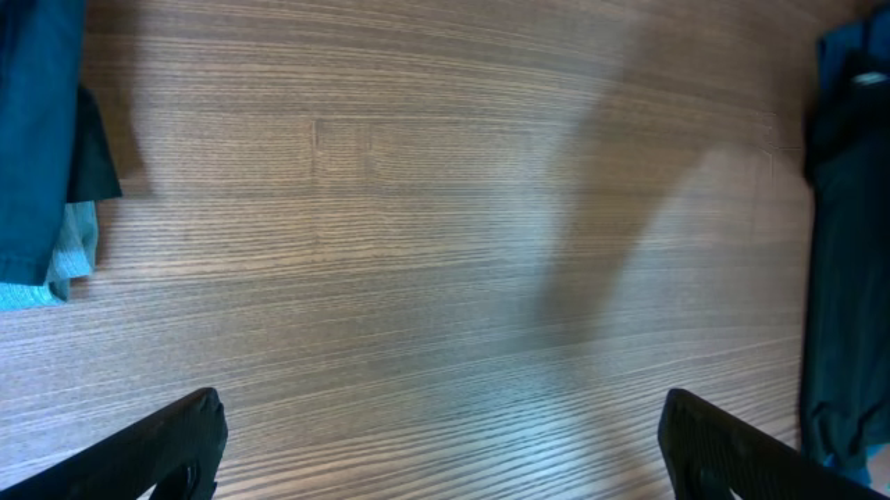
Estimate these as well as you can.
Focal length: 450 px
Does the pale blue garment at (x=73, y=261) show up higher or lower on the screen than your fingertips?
higher
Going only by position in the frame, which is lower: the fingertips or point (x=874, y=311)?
the fingertips
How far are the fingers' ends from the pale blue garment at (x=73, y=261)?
~9 in
